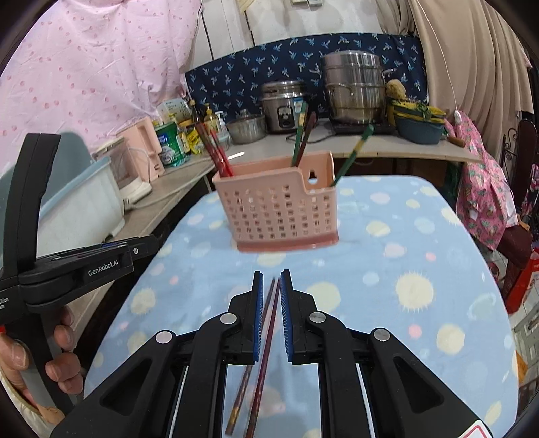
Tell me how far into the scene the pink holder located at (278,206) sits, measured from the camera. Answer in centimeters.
32 centimetres.

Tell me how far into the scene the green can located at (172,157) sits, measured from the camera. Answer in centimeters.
82 centimetres.

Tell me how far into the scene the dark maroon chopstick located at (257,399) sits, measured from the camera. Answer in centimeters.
17 centimetres.

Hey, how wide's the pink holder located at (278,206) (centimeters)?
18 centimetres.

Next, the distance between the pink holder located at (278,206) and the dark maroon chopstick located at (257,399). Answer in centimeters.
27 centimetres.

